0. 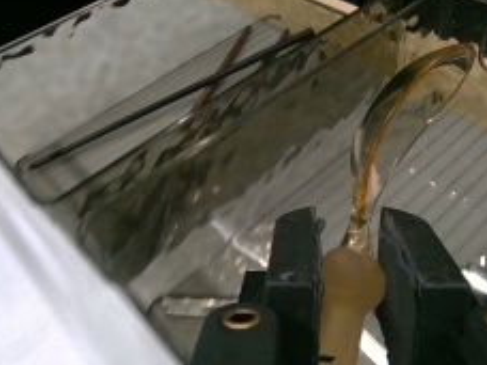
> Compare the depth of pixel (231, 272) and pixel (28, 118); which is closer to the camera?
Pixel (231, 272).
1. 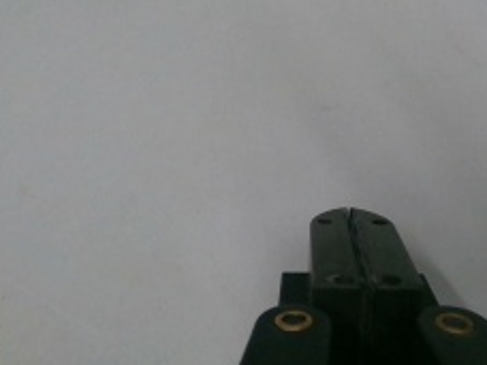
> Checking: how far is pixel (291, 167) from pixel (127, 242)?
4.7 cm.
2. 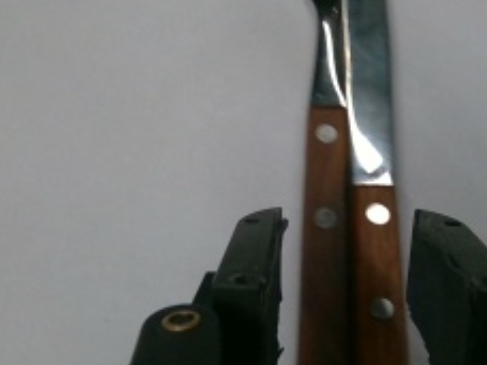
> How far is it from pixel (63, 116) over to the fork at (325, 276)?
10.8 cm.
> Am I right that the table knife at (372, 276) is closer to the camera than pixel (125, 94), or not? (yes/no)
Yes.
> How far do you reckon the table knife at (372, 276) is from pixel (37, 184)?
11.5 cm.
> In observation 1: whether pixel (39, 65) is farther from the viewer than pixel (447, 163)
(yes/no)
Yes.
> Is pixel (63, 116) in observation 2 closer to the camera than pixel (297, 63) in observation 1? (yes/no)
No.
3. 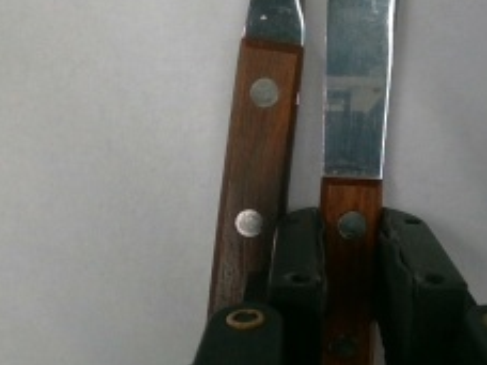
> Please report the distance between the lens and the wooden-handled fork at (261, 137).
9.9 cm.
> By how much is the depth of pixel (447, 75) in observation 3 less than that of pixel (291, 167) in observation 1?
2.6 cm.
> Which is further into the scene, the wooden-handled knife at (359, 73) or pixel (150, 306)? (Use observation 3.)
Pixel (150, 306).
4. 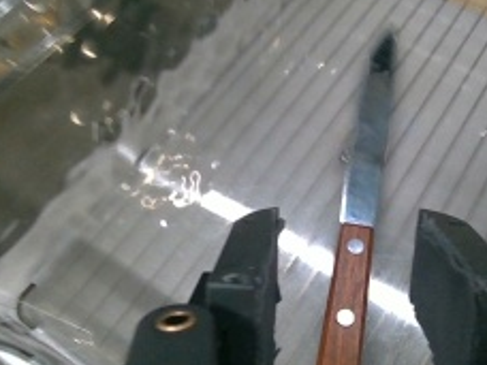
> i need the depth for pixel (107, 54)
17.9 cm.
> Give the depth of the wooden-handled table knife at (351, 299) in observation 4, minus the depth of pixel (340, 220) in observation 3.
8.0 cm.
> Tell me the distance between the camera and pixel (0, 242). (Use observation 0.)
31.3 cm.
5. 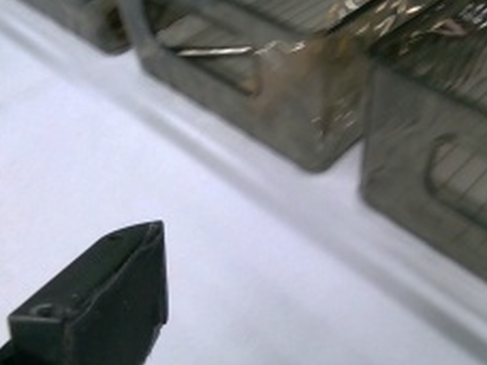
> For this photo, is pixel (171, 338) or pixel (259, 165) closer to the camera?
Pixel (171, 338).
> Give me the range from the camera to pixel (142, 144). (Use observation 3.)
10.5 cm.
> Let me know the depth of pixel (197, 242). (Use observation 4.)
18.7 cm.
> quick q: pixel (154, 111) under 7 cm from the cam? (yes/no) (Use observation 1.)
No.
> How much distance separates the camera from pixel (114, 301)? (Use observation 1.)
11.8 cm.
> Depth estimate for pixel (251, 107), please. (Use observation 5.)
23.2 cm.
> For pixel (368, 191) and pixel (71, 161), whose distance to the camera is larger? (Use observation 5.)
Pixel (71, 161).
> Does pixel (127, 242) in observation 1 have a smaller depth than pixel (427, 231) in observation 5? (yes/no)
Yes.
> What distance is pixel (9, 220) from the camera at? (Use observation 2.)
16.4 cm.
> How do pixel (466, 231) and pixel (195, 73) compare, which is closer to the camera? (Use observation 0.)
Pixel (466, 231).
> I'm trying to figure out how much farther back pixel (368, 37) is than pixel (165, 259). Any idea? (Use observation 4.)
4.5 cm.
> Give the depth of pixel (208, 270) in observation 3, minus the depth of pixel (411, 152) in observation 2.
-3.6 cm.
